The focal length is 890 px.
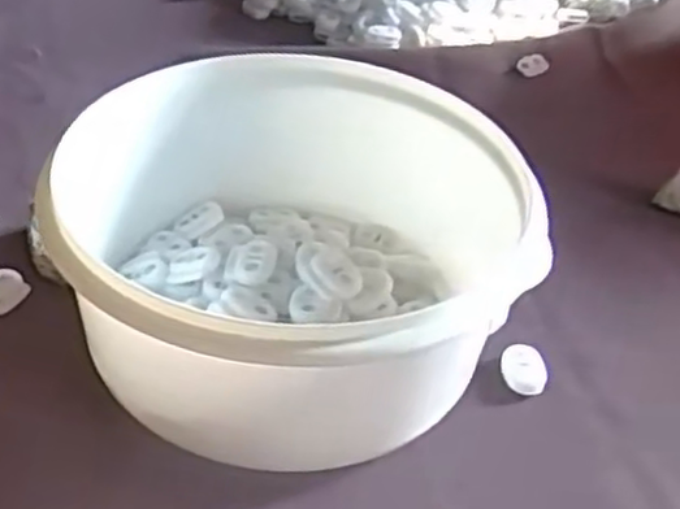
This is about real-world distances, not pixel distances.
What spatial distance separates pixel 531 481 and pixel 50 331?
0.604 feet

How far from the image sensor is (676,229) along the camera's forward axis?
41.5 centimetres

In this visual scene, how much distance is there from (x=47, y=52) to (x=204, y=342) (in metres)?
0.318

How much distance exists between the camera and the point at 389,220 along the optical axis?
14.91 inches

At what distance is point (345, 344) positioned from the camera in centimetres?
23.8

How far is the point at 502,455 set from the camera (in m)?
0.303

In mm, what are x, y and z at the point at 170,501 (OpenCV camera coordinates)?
(-54, 80, 281)

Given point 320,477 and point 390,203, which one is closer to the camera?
point 320,477

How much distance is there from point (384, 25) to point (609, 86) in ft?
0.441

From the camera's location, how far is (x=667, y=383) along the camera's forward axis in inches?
13.39

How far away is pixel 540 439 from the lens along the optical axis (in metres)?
0.314

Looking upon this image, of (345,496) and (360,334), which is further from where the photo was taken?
(345,496)

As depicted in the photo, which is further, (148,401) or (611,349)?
(611,349)

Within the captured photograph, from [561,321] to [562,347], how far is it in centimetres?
1.3

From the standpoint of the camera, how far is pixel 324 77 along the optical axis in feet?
1.176

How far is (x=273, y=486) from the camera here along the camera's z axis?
287 millimetres

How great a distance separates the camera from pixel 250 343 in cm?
23.6

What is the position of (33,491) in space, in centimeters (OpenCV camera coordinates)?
(-9.8, 7.6, 27.6)

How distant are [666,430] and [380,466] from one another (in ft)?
0.351

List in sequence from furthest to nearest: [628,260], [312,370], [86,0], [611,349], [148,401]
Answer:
1. [86,0]
2. [628,260]
3. [611,349]
4. [148,401]
5. [312,370]

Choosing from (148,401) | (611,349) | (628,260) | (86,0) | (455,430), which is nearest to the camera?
(148,401)

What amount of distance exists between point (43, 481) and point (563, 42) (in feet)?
1.320

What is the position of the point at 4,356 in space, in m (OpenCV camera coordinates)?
(-0.125, 0.038, 0.324)
